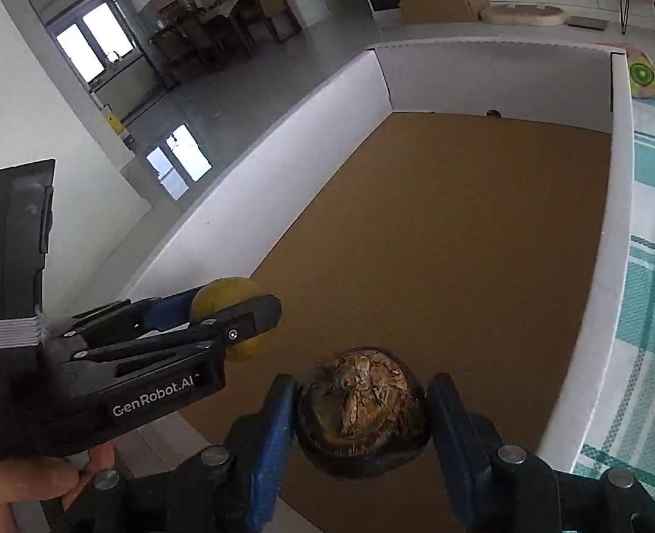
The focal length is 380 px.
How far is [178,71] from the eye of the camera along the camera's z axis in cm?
404.6

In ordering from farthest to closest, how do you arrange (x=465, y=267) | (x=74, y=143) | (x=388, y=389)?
(x=74, y=143) > (x=465, y=267) > (x=388, y=389)

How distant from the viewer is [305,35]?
10.911ft

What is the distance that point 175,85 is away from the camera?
417.2 cm

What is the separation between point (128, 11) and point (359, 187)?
5.215 metres

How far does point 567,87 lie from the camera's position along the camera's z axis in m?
0.285

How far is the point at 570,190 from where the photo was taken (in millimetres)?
267

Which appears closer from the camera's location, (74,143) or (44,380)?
(44,380)

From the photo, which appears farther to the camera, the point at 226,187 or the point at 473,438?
the point at 226,187

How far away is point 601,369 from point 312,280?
24.0 cm

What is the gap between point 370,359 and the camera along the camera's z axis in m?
0.110

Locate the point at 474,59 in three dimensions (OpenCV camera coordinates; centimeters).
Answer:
(15.0, -22.4, 33.4)

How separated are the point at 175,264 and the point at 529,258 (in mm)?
273

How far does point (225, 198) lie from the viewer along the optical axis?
30.7cm

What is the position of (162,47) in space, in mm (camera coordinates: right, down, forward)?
(-2128, -2774, 3835)

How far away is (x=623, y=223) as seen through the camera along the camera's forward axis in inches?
5.25

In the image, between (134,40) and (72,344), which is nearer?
(72,344)

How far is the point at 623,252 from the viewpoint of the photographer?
0.412 ft

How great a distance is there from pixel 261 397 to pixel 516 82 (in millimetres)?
383

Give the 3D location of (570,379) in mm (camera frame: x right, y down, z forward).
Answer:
(85, 39, 108)

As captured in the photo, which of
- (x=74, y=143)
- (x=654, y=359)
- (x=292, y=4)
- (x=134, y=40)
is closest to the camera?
(x=654, y=359)

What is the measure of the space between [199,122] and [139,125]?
150.6cm

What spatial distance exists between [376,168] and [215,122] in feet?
8.070
